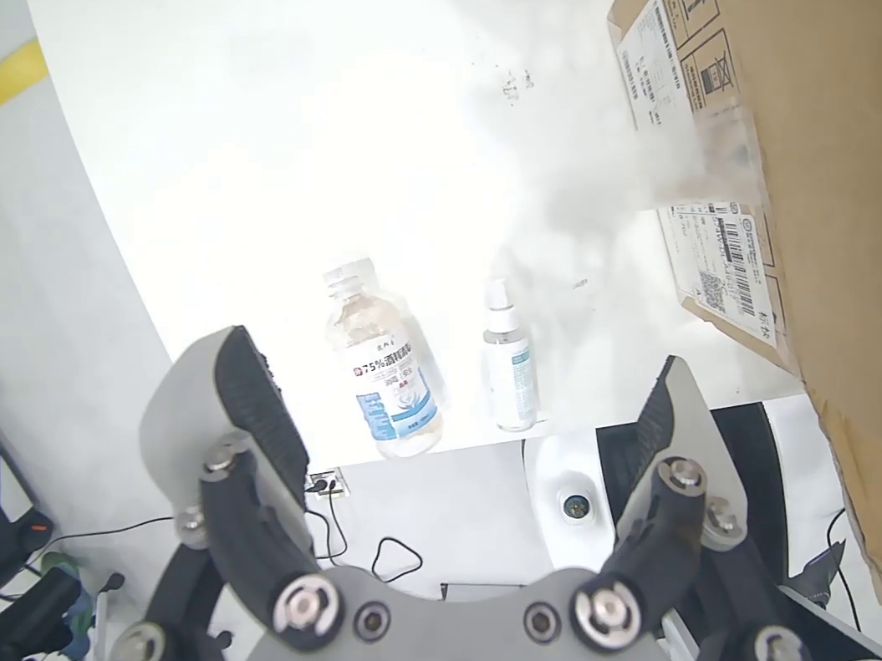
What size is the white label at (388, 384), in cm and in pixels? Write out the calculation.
Real size ≈ 8.9 cm
Edge pixels: (370, 339), (409, 433)
Size in the image = √((409 − 370)² + (433 − 339)²) = 102 px
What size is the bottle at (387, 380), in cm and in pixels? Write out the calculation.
Real size ≈ 17.4 cm
Edge pixels: (337, 269), (420, 451)
Size in the image = √((420 − 337)² + (451 − 269)²) = 200 px
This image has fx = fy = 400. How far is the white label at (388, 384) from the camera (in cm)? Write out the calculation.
Distance = focal length × real size ÷ size in the image = 400 × 8.9 ÷ 102 = 34.9 cm
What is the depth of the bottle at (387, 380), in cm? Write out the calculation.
Distance = focal length × real size ÷ size in the image = 400 × 17.4 ÷ 200 = 34.8 cm
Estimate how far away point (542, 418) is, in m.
0.402
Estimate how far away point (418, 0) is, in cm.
29.1
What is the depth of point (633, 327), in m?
0.360
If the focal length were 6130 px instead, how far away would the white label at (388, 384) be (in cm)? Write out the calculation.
Distance = focal length × real size ÷ size in the image = 6130 × 8.9 ÷ 102 = 534.9 cm
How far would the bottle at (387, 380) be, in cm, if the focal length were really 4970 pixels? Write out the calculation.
Distance = focal length × real size ÷ size in the image = 4970 × 17.4 ÷ 200 = 432.4 cm
